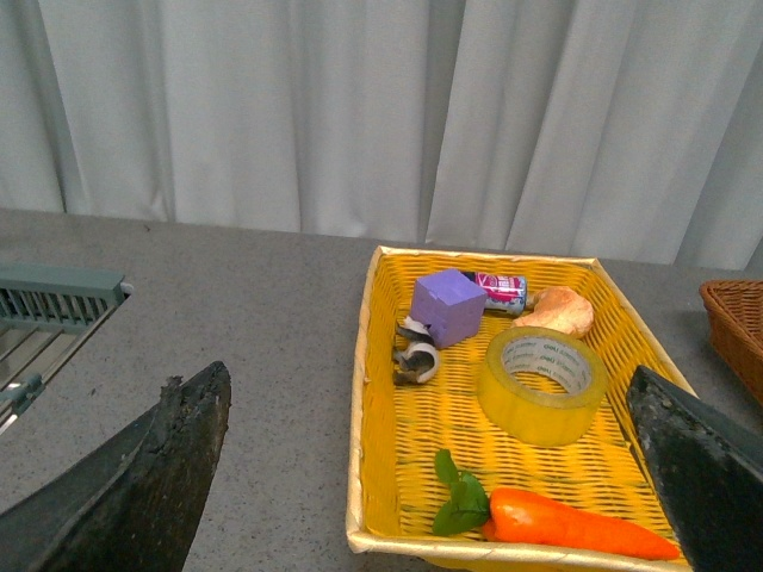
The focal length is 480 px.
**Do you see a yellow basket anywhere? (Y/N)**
Y

